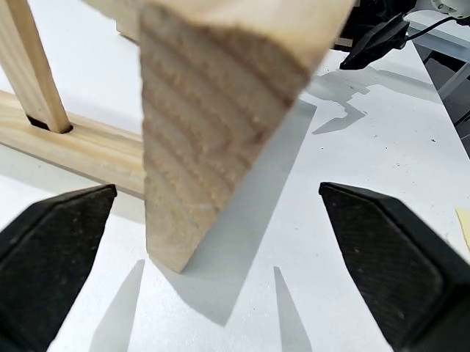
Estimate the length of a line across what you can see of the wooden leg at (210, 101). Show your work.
True span: about 3.8 cm
Edges: (141, 55), (267, 139)
Span in the image = sqrt((267 - 141)^2 + (139 - 55)^2) = 151 px
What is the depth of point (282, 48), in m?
0.042
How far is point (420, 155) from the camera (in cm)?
25.2
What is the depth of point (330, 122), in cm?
26.2
